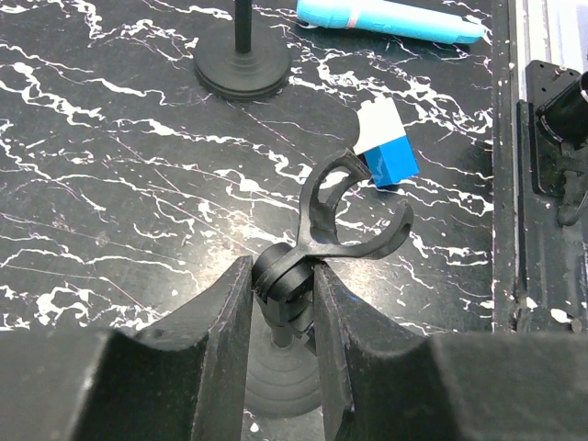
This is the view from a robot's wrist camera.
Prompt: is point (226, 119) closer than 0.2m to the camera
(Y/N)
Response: N

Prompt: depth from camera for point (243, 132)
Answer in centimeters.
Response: 37.7cm

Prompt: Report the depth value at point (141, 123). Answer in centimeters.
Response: 36.7cm

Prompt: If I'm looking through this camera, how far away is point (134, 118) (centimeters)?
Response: 36.8cm

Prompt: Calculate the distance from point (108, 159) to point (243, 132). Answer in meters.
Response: 0.134m

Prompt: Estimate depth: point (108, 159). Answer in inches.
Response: 13.7in

